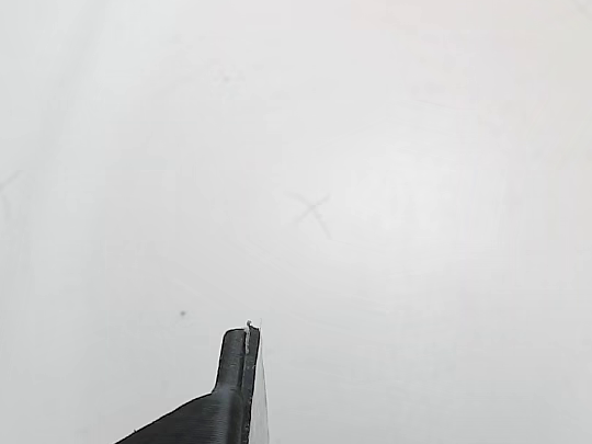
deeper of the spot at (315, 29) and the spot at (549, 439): The spot at (315, 29)
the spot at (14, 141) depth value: 29.5cm
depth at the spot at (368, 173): 30.1cm
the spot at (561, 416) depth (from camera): 26.7cm
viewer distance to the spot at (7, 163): 29.1cm
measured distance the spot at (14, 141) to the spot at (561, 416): 24.7cm
